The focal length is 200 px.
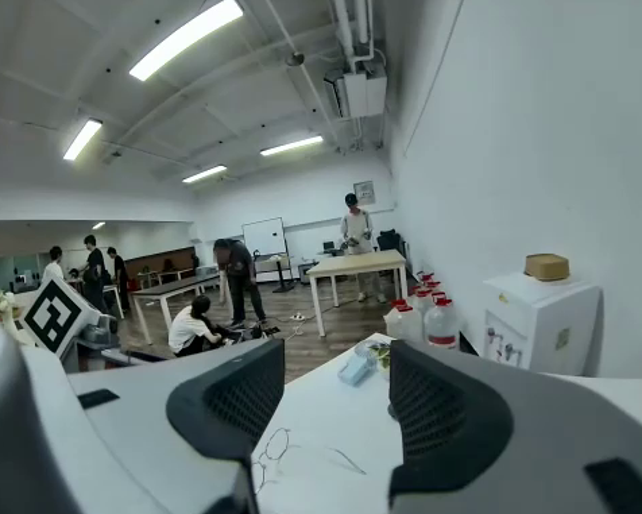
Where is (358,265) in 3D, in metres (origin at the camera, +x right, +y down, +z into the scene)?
(0.376, 0.085, 2.041)

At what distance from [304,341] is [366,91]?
3213 millimetres

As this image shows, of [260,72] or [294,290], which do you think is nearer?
[260,72]

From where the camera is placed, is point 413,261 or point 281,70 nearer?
point 281,70

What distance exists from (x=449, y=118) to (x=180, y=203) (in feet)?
21.25

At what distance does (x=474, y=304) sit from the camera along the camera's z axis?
1.30 metres

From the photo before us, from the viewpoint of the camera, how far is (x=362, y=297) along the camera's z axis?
324.1 cm

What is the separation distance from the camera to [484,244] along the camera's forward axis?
41.78 inches

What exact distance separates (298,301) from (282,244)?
80.95 inches

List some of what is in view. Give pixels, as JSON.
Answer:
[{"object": "glasses", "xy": [277, 444]}]

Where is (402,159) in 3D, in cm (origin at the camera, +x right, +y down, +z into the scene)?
(130.6, -155.3, 288.8)

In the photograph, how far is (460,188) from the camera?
1.25 m

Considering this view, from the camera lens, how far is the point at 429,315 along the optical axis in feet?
4.58

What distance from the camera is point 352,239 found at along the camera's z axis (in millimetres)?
3023

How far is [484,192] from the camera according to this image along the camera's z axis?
943 millimetres

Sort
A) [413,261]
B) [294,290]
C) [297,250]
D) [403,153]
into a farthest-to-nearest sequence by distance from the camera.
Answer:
[297,250], [294,290], [413,261], [403,153]

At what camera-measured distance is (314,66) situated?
2.15m

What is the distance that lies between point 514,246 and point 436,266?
4.920ft
